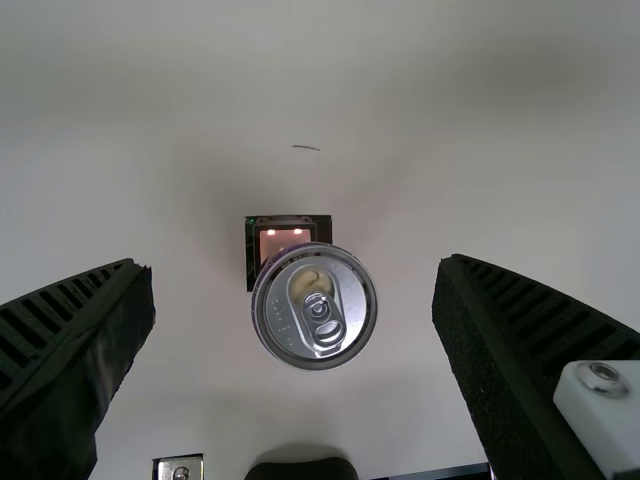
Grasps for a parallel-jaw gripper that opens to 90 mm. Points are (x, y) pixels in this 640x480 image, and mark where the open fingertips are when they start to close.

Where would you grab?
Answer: [[247, 349], [366, 249]]

